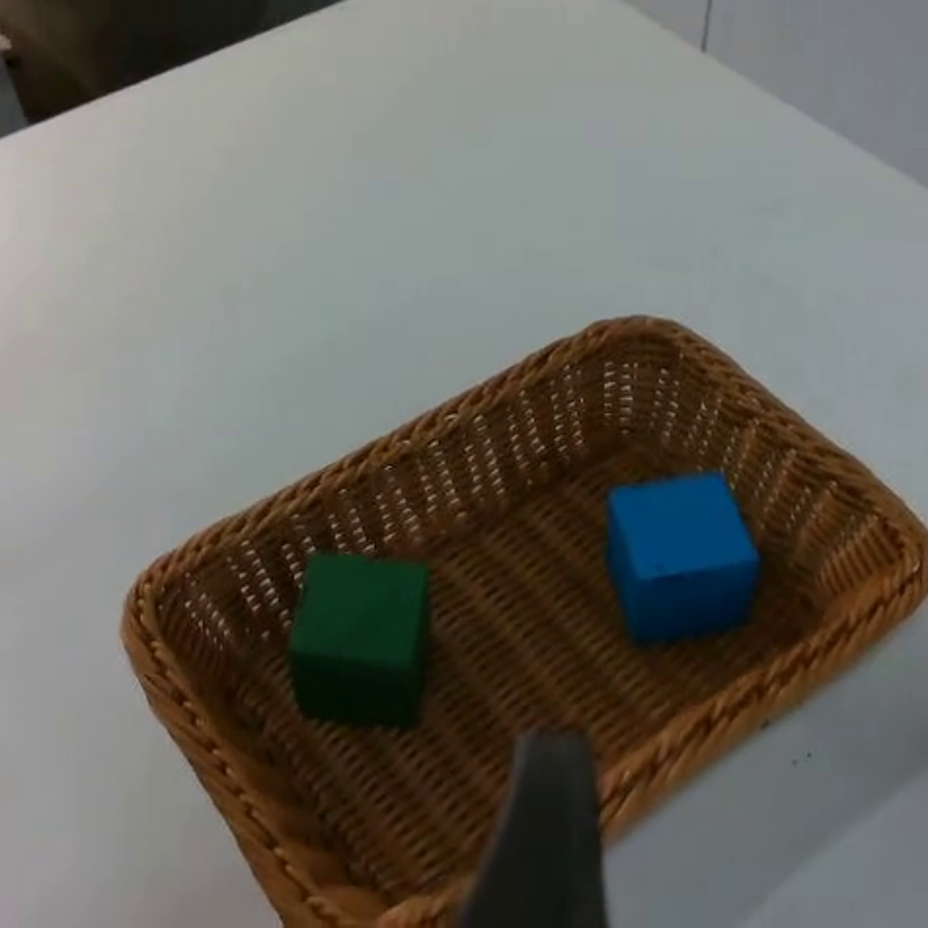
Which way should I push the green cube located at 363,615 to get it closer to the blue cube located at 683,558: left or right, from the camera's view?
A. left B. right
B
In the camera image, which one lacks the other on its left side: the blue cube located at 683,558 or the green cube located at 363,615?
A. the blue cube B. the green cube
B
